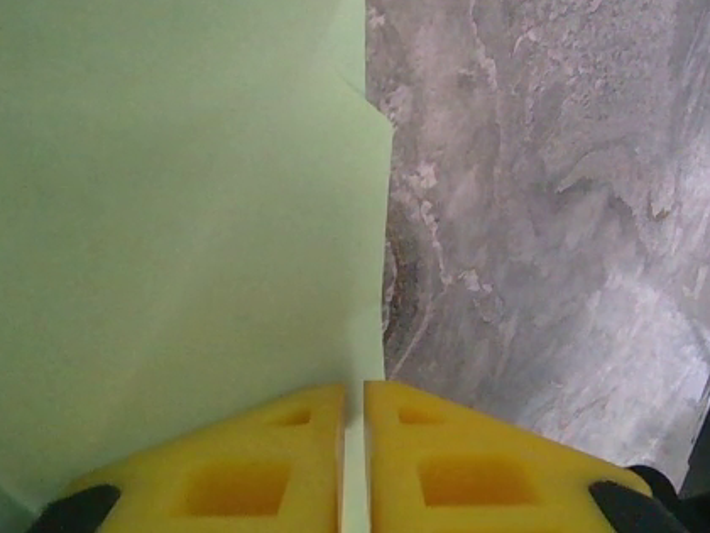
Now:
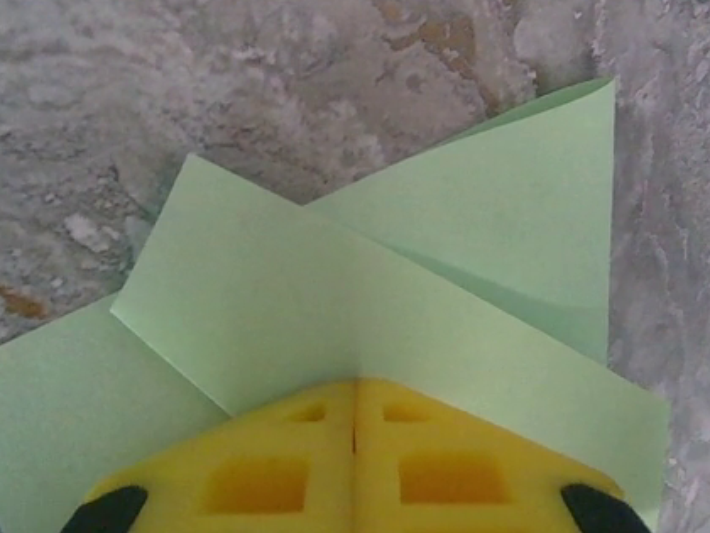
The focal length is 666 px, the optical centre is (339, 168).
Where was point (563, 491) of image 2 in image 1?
on the gripper
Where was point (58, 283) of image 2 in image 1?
out of view
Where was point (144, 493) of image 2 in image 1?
on the gripper
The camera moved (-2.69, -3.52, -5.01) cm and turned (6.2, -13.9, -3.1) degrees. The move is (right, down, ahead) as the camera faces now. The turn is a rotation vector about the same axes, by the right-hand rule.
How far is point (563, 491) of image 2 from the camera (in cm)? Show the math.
Same point in image 1: it moves with the camera, so can't triangulate
Depth ≈ 6.1 cm
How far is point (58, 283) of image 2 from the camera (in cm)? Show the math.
Same point in image 1: out of view, so can't triangulate
Depth ≈ 6.6 cm
